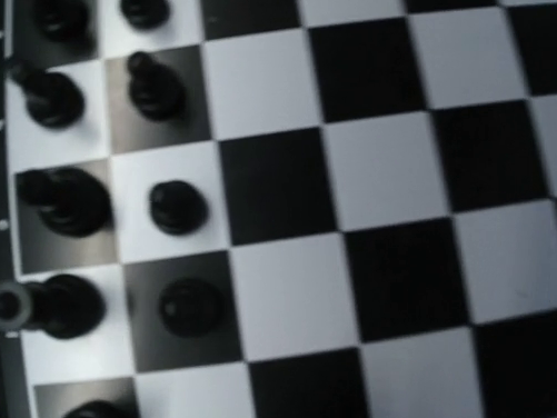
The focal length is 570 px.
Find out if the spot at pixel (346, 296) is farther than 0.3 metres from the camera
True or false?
false
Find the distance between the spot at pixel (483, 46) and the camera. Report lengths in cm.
16.5 centimetres
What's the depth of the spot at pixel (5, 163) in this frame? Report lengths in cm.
16.3 centimetres
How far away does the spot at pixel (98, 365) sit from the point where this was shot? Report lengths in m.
0.153 metres
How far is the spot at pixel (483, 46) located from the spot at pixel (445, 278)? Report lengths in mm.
72 millimetres
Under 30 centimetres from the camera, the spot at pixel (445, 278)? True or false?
true
